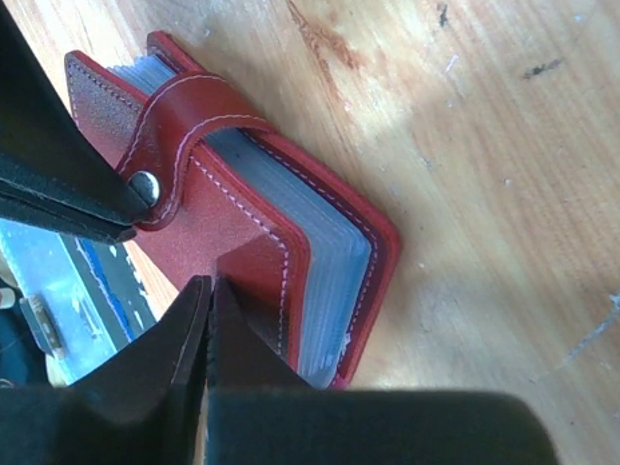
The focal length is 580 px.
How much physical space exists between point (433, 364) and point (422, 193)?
4.3 centimetres

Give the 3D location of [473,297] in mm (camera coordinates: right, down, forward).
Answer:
(31, 13, 118)

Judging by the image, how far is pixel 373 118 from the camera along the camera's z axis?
11.8 cm

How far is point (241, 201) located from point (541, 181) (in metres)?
0.056

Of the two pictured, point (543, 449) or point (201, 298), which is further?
point (201, 298)

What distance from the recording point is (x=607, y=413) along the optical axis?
106mm

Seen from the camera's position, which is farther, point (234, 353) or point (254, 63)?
point (254, 63)

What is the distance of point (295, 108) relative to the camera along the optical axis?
0.136 metres

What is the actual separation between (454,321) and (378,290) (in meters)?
0.017

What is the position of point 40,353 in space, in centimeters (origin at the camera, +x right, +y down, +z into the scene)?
(-48.5, 22.0, 98.9)

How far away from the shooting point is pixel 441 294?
12.5 centimetres

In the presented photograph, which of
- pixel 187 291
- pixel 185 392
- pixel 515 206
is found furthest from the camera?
pixel 187 291

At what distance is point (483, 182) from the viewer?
105 mm

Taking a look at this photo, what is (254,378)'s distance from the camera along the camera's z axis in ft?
0.269

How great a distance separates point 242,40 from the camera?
140mm

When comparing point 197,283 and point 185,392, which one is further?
point 197,283

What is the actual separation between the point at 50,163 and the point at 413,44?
80 millimetres

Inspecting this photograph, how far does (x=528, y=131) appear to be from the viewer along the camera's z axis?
0.309ft

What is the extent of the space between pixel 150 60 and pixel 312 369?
10.2 centimetres

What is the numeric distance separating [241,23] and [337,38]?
0.033 meters

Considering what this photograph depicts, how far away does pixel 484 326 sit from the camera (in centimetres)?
11.9

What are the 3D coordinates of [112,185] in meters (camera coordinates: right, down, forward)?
(-0.048, -0.011, 0.134)

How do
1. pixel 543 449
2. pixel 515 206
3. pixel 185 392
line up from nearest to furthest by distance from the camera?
pixel 543 449 → pixel 185 392 → pixel 515 206
